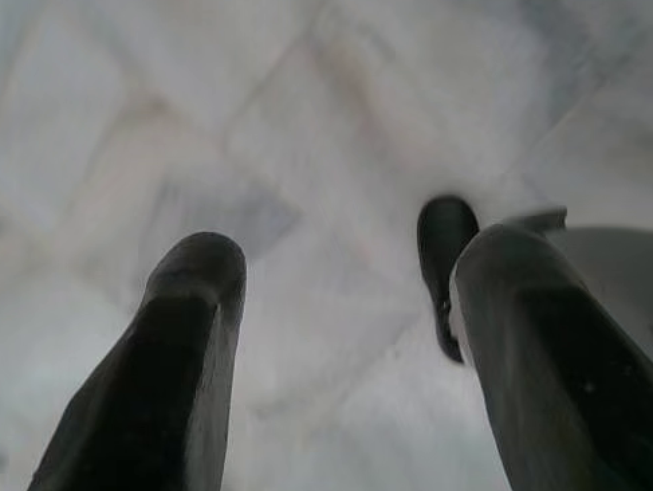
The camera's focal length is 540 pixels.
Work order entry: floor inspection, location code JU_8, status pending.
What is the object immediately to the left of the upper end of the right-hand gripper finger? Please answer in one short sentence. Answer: It is a black shoe.
i need the depth for the marble floor located at column 149, row 77
[metres] Answer: ~0.602 meters
Where along the depth axis is the surface at column 484, row 246, counting from the camera? [metres] Answer: ~0.097 meters
Report the depth value at the surface at column 299, row 81. [metres] Answer: ~0.590 meters
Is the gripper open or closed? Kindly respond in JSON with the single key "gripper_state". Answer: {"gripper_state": "open"}
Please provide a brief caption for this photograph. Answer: Gripper above a pale marbled floor
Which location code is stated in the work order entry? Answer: JU_8
